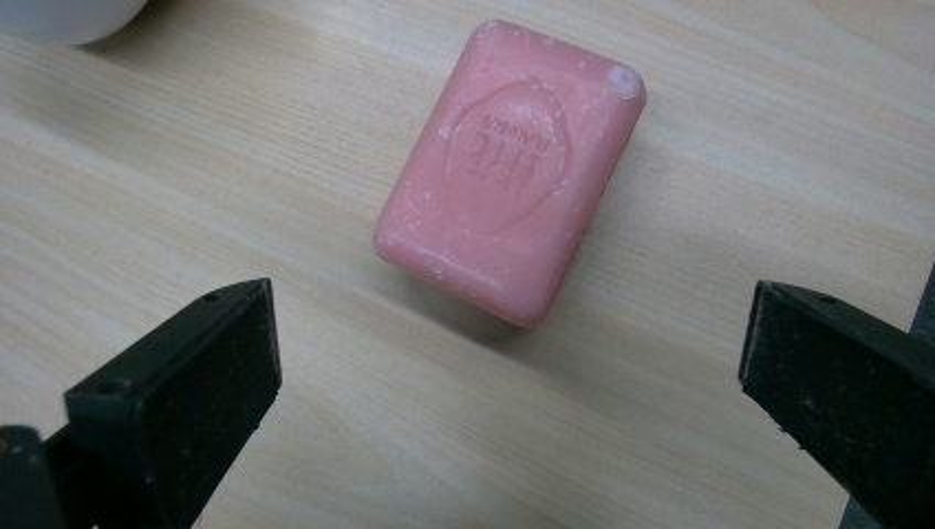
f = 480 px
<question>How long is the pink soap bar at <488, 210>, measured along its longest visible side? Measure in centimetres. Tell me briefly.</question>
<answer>around 7.3 cm</answer>
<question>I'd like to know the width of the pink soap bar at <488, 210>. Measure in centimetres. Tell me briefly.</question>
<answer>Close to 5.0 cm.</answer>
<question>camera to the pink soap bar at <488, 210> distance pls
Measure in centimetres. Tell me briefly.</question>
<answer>12.5 cm from the camera.</answer>
